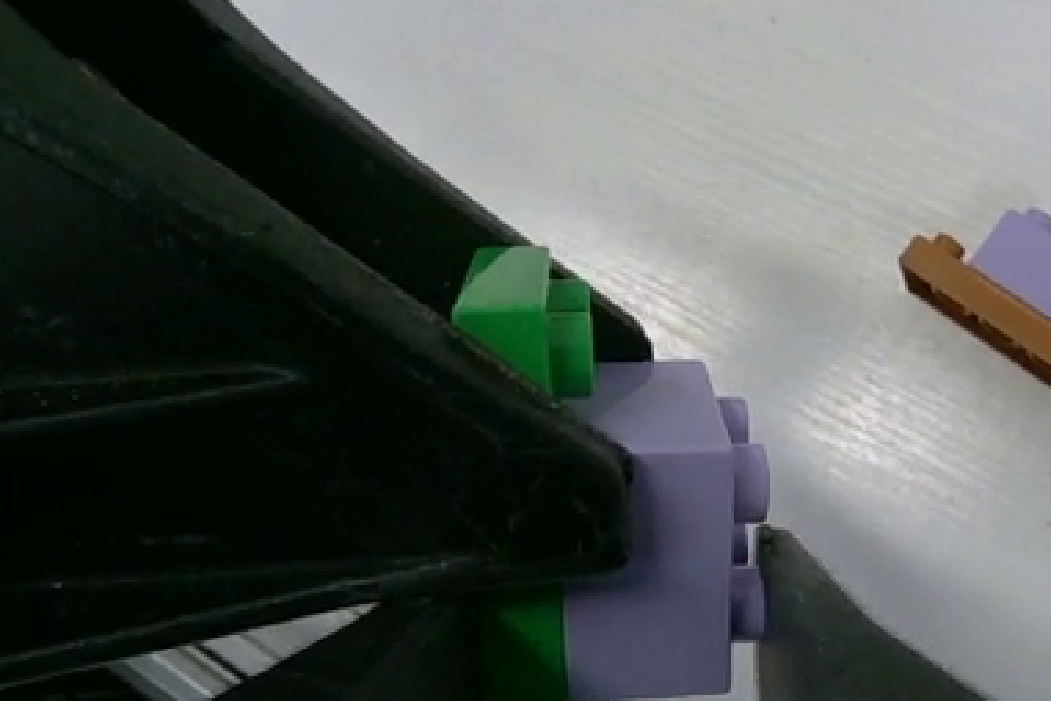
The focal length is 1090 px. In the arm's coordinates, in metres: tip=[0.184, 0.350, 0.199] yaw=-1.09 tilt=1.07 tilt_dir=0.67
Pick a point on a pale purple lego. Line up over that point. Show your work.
Pale purple lego: at (674, 534)
Spot straight below the gripper: (627, 556)
Offset right in the image ≈ 0.017 m
Offset up in the image ≈ 0.002 m
Image right, in the arm's axes = (cos(yaw), sin(yaw)) = (cos(-1.09), sin(-1.09)) = (0.462, -0.887)
Image up, in the arm's axes = (-sin(yaw), cos(yaw)) = (0.887, 0.462)
Move = offset right * image right + offset up * image up = 0.017 * (0.462, -0.887) + 0.002 * (0.887, 0.462) = (0.010, -0.014) m
Target = tip + move = (0.184, 0.350) + (0.010, -0.014) = (0.194, 0.336) m
Distance to move = sqrt(0.010^2 + (-0.014)^2) = 0.017 m
Lined up already (within 0.02 m)? 0.017 < 0.02, so yes
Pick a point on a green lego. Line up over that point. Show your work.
Green lego: at (514, 677)
Spot straight below the gripper: (627, 556)
Offset right in the image ≈ -0.003 m
Offset up in the image ≈ -0.014 m
Image right, in the arm's axes = (cos(yaw), sin(yaw)) = (cos(-1.09), sin(-1.09)) = (0.462, -0.887)
Image up, in the arm's axes = (-sin(yaw), cos(yaw)) = (0.887, 0.462)
Move = offset right * image right + offset up * image up = -0.003 * (0.462, -0.887) + (-0.014) * (0.887, 0.462) = (-0.014, -0.004) m
Target = tip + move = (0.184, 0.350) + (-0.014, -0.004) = (0.170, 0.346) m
Distance to move = sqrt((-0.014)^2 + (-0.004)^2) = 0.015 m
Lined up already (within 0.02 m)? 0.015 < 0.02, so yes
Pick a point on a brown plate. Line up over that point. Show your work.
Brown plate: at (1011, 302)
Spot straight below the gripper: (627, 556)
Offset right in the image ≈ 0.048 m
Offset up in the image ≈ 0.073 m
Image right, in the arm's axes = (cos(yaw), sin(yaw)) = (cos(-1.09), sin(-1.09)) = (0.462, -0.887)
Image up, in the arm's axes = (-sin(yaw), cos(yaw)) = (0.887, 0.462)
Move = offset right * image right + offset up * image up = 0.048 * (0.462, -0.887) + 0.073 * (0.887, 0.462) = (0.087, -0.009) m
Target = tip + move = (0.184, 0.350) + (0.087, -0.009) = (0.271, 0.341) m
Distance to move = sqrt(0.087^2 + (-0.009)^2) = 0.087 m
Lined up already (within 0.02 m)? 0.087 >= 0.02, so no
